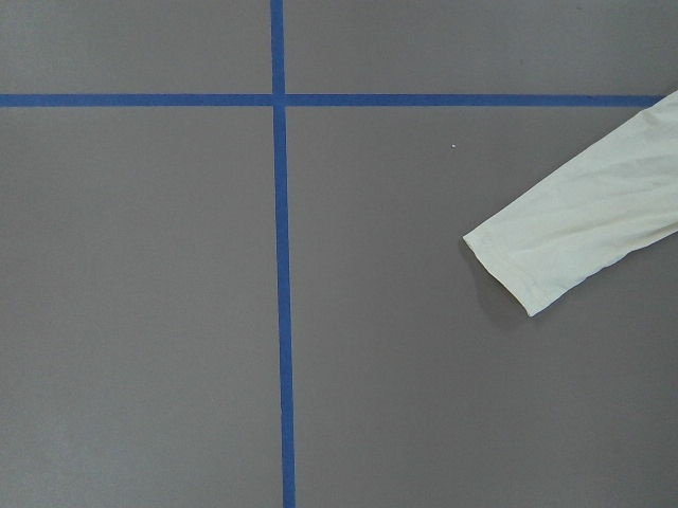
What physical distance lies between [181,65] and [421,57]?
0.641 ft

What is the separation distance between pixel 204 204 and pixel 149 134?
0.070 m

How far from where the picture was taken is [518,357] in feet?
1.373

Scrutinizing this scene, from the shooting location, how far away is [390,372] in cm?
40.9

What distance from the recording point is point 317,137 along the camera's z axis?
15.89 inches

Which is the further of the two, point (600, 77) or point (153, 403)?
point (600, 77)

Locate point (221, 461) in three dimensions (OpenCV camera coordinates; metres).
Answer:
(-0.095, 0.166, 0.398)

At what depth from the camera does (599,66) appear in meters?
0.424

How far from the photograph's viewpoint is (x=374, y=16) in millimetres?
407

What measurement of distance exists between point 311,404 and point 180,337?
0.120 metres

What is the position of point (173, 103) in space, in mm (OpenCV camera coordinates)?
(-133, -123, 393)

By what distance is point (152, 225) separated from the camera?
39.3 cm

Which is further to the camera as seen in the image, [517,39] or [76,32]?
[517,39]

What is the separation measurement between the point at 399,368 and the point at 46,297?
0.288 metres

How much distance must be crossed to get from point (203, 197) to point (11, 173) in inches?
5.87

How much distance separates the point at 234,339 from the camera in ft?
1.307

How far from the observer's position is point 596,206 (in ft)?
1.378

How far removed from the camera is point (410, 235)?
41.0 cm

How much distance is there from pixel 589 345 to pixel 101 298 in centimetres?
40.7

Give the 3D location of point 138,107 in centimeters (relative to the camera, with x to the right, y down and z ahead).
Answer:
(-16.0, -11.9, 39.1)
